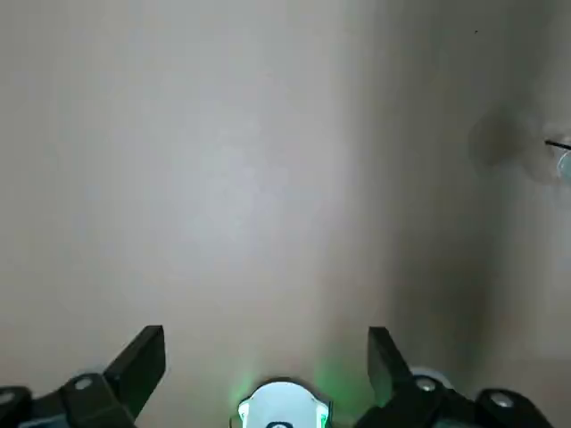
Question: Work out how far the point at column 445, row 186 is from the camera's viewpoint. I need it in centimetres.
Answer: 56.1 cm

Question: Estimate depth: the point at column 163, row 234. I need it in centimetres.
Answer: 61.4 cm

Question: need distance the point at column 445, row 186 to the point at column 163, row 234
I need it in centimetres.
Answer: 48.6 cm

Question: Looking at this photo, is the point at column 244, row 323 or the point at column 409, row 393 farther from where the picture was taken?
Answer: the point at column 244, row 323

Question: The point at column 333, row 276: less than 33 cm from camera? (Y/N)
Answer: N

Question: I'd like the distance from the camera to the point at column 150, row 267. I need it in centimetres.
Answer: 63.8 cm

